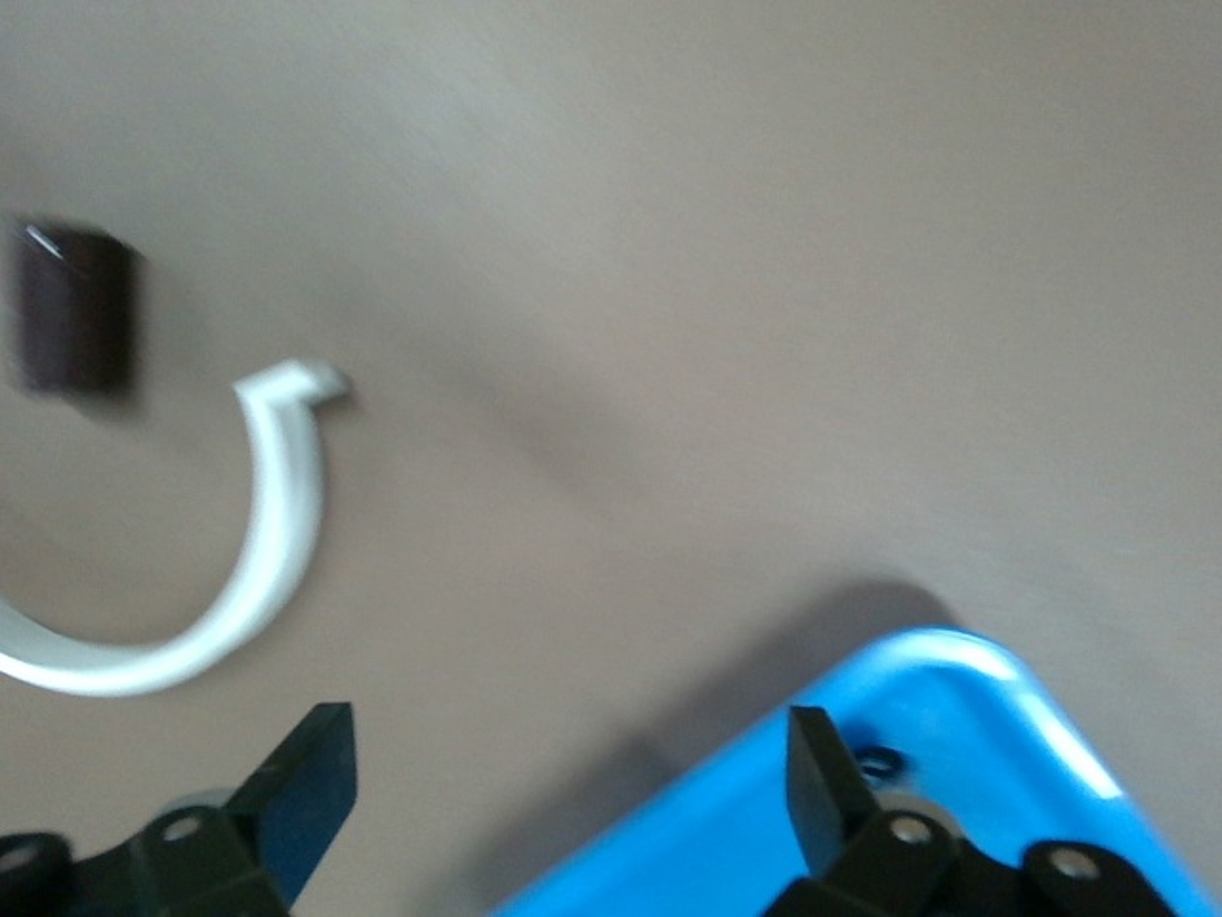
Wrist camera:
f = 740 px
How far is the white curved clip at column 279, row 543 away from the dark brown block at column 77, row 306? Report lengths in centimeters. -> 11.1 centimeters
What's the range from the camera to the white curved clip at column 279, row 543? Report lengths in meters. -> 0.266 meters
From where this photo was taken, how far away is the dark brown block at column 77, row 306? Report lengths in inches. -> 10.3 inches
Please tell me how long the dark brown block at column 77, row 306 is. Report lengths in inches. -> 2.4 inches
